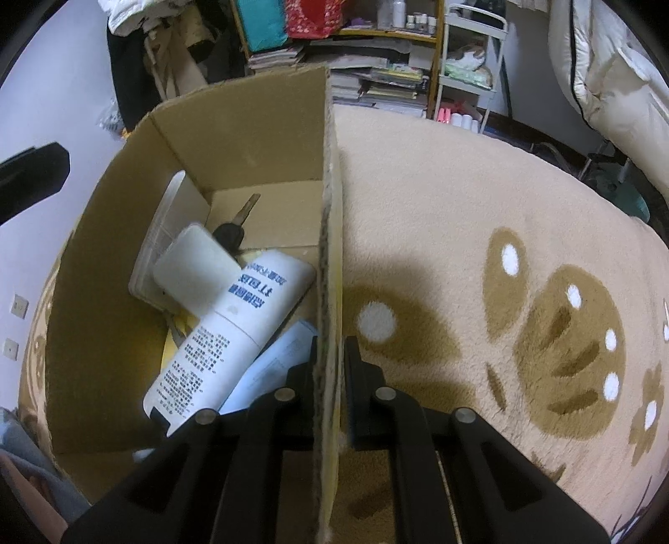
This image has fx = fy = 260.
Give the depth of the black-headed key seen at (234,230) relative to the camera. about 7.6 in
camera to pixel (319,104) distance pls about 5.7 in
I want to know how far the white case seen at (197,272) is from the blanket seen at (502,209). about 10.1 in
Please tell me whether the blanket seen at (502,209) or the white case seen at (197,272) is farther from the camera. the blanket
From the camera, how far is pixel (277,315)? about 5.7 in
what is distance of the white printed tube seen at (234,335) to the camera about 5.0 in
Which of these is closer to the viewer: pixel (240,417) or pixel (455,319)? pixel (240,417)
